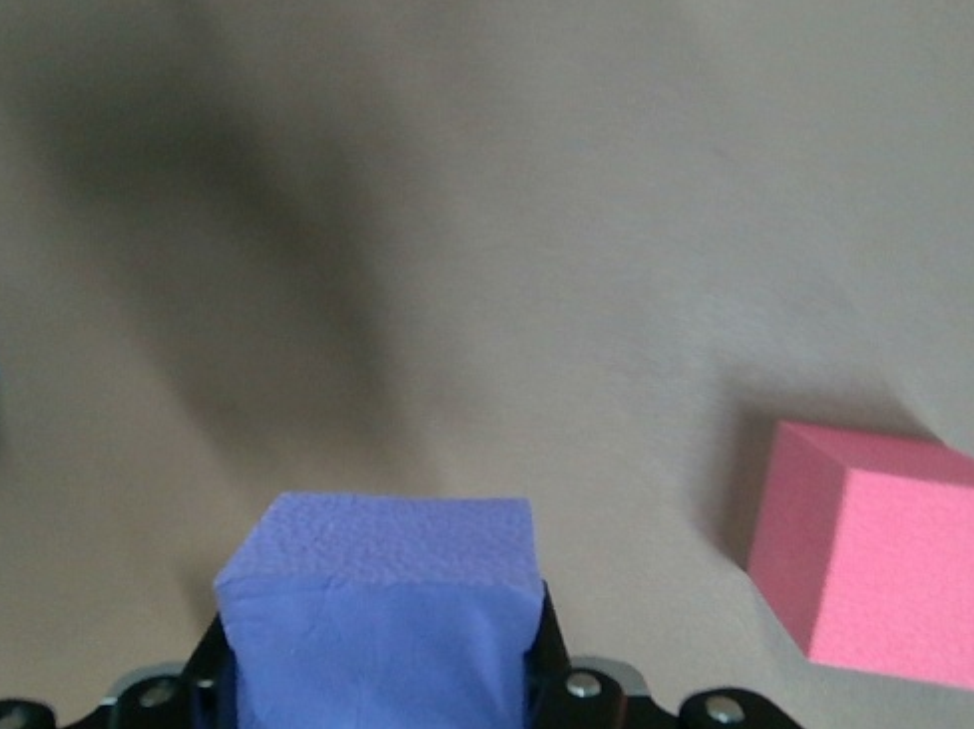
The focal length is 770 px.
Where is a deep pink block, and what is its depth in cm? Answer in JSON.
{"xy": [903, 558], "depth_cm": 21.7}
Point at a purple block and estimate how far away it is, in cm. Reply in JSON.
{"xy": [381, 614], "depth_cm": 12.4}
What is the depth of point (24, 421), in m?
0.303
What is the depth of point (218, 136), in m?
0.281
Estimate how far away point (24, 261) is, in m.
0.295
